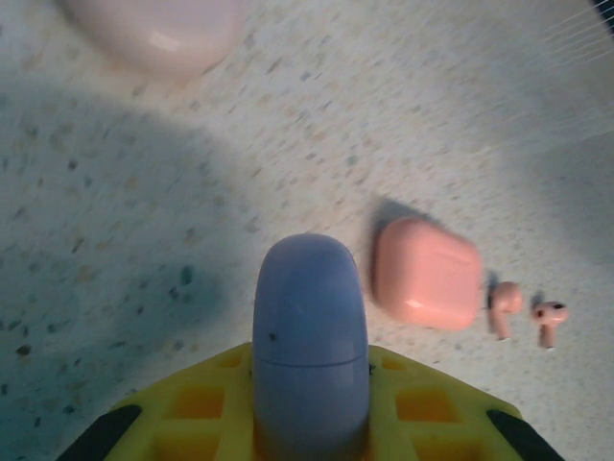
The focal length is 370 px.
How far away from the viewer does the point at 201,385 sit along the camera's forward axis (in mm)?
70

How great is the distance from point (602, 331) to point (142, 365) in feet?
1.261

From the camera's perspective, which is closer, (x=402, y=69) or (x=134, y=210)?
(x=134, y=210)

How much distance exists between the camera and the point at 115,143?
0.103 metres

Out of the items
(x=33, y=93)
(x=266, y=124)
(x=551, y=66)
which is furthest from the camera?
(x=551, y=66)

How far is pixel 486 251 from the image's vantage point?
0.220m

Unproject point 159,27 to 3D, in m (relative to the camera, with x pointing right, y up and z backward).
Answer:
(-0.038, 0.053, -0.096)

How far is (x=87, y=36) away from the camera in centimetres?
10.1

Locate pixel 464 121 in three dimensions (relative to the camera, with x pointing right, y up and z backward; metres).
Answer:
(0.096, 0.066, -0.226)

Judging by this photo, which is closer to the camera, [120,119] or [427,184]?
[120,119]

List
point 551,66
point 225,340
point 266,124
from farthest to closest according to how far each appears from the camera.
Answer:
1. point 551,66
2. point 266,124
3. point 225,340

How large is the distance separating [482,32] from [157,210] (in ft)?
0.856

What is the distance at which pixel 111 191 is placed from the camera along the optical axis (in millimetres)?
100

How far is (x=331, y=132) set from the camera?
6.09 inches

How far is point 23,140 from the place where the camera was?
9.0 cm

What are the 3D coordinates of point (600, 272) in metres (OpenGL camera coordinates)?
(0.274, -0.040, -0.346)

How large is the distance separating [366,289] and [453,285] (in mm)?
37

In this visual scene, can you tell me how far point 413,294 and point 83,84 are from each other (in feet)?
0.419

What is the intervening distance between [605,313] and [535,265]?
147mm

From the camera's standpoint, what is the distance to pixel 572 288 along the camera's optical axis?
298mm

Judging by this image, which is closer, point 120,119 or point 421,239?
point 120,119

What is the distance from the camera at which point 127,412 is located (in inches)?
2.43

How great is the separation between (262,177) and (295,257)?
6.8 cm
